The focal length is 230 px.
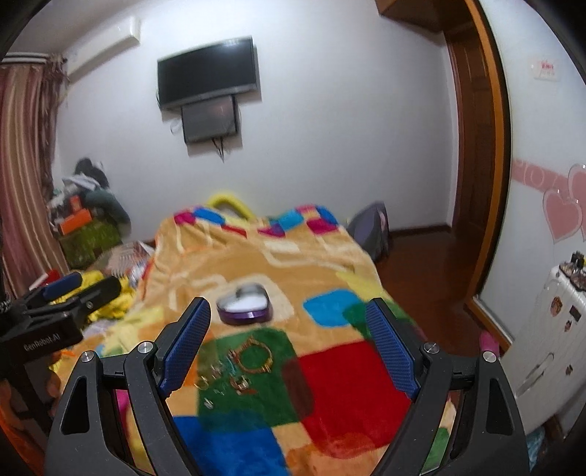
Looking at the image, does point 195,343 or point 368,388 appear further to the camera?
point 368,388

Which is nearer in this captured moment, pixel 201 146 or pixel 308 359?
pixel 308 359

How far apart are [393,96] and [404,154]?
49.9 cm

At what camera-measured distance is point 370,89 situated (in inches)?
52.85

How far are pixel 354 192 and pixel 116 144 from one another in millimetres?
2020

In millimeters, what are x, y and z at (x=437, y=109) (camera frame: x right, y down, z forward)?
(1331, -1167, 1392)

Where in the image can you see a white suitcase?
(549,336)

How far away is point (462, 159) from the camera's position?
1453 millimetres

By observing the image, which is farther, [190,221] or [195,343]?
[190,221]

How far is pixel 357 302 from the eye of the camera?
0.39 meters

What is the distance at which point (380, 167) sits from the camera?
1.62m

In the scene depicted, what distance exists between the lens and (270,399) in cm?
23.3

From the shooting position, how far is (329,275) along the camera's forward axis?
48.9 centimetres

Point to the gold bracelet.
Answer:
(253, 357)

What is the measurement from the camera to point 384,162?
1.60m

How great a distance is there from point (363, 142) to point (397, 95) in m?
0.54

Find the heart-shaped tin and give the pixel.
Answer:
[244, 304]

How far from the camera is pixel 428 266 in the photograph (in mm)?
1445

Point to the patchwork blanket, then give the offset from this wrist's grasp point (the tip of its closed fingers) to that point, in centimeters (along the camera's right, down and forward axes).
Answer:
(329, 370), offset (5.8, 13.4, 13.5)

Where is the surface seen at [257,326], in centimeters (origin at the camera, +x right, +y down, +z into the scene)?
(-4.8, 14.3, 36.7)

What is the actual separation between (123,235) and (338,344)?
6.894 feet
